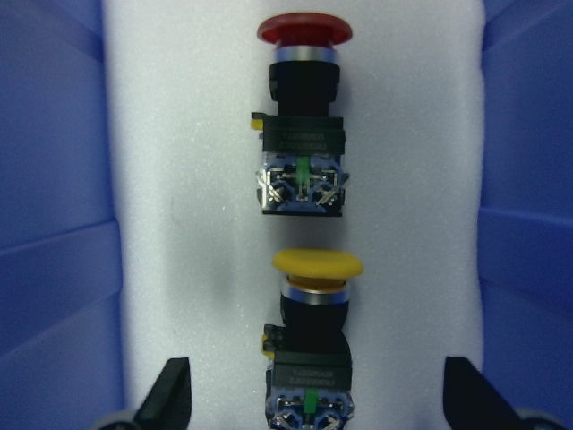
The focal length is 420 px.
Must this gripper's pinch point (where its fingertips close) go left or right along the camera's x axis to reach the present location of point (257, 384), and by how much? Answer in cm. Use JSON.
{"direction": "left", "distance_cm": 2.8}

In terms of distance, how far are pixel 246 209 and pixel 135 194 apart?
0.052 meters

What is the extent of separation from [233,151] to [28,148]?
0.083 m

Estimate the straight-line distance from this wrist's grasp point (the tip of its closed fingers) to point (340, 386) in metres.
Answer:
0.016

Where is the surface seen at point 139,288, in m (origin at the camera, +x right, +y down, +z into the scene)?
(-0.071, 0.034, 0.196)

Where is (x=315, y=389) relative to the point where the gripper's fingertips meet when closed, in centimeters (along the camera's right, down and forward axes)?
(-0.2, 1.3, 0.9)

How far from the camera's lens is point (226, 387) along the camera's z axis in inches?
7.87

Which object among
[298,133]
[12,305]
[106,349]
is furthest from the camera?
[106,349]

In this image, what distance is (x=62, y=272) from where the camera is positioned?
0.148 m

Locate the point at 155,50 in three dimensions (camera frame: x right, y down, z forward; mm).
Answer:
(-60, -75, 188)

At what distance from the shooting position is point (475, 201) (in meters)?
0.192

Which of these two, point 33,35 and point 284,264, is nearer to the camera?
point 33,35

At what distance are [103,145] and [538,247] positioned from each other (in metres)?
0.182

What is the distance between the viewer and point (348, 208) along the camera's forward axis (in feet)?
0.637

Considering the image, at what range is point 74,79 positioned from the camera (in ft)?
0.538

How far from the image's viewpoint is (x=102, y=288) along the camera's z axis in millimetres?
177

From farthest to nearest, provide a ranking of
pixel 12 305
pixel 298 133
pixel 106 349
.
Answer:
pixel 106 349 > pixel 298 133 > pixel 12 305

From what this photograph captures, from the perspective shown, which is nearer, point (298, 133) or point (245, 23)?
point (298, 133)

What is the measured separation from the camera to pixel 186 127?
0.191m

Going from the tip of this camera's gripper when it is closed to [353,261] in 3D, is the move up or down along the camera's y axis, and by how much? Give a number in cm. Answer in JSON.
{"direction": "up", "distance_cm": 3.9}

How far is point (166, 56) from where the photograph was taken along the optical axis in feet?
0.616

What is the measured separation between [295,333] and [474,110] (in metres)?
0.127

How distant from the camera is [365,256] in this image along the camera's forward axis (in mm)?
196

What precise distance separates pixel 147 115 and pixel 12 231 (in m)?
0.085

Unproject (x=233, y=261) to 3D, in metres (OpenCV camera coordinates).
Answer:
(-0.026, 0.021, 0.196)

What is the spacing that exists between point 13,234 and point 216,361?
0.358 ft
